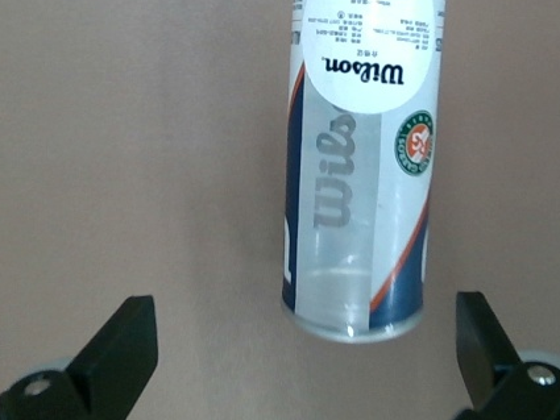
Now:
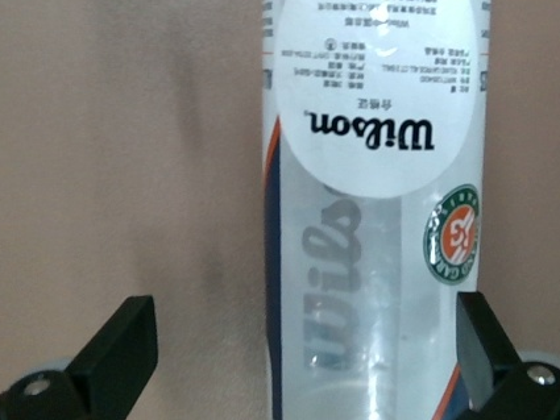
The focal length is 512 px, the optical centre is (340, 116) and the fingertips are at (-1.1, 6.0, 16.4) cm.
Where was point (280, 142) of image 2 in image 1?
[304, 78]
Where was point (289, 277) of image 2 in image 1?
[306, 166]
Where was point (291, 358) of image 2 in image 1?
[305, 221]
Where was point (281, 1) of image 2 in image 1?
out of view
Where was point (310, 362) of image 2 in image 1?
[317, 224]
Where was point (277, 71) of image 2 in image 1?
[304, 32]
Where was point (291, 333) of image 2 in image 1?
[306, 204]
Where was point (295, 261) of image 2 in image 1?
[311, 156]
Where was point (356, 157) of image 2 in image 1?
[354, 87]
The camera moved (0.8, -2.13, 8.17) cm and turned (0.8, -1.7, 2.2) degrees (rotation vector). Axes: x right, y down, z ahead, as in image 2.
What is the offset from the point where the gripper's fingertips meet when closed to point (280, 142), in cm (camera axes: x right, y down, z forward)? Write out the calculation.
Match in image 1: (304, 78)
Lens distortion: small
Without the rotation = (304, 78) rotated by (-0.8, 1.7, -2.2) degrees = (318, 86)
Shift in y = 86 - 142 = -56 px
Pixels from centre = 86 - 116 = -30 px
Depth = (focal length * move down - pixels from centre * move ahead) / shift = (512 * (-2.13) - (-30) * 8.17) / (-56) = (-1090.56 - (-245.1)) / (-56) = -845.46 / (-56) = 15.1 cm
Right of the camera = (x - centre x) * depth / focal length = (280 - 340) * 15.1 / 512 = -1.8 cm
Down from the camera = (y - centre y) * depth / focal length = (142 - 116) * 15.1 / 512 = 0.8 cm
From the fingertips = (right, down, depth) - fingertips = (-1.8, 0.8, 15.1) - (-1.1, 6.0, 16.4) = (-0.7, -5.2, -1.3) cm
Between the fingers? no
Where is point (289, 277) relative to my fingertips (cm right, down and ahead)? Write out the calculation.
Match in image 1: (306, 166)
Lens distortion: small
Without the rotation = (306, 166) rotated by (-0.8, 1.7, -2.2) degrees = (323, 174)
Shift in y = 174 - 277 = -103 px
Pixels from centre = 174 - 116 = 58 px
Depth = (focal length * move down - pixels from centre * move ahead) / shift = (512 * (-2.13) - 58 * 8.17) / (-103) = (-1090.56 - 473.86) / (-103) = -1564.42 / (-103) = 15.2 cm
Right of the camera = (x - centre x) * depth / focal length = (289 - 340) * 15.2 / 512 = -1.5 cm
Down from the camera = (y - centre y) * depth / focal length = (277 - 116) * 15.2 / 512 = 4.8 cm
From the fingertips = (right, down, depth) - fingertips = (-1.5, 4.8, 15.2) - (-1.1, 6.0, 16.4) = (-0.4, -1.2, -1.2) cm
Between the fingers? maybe
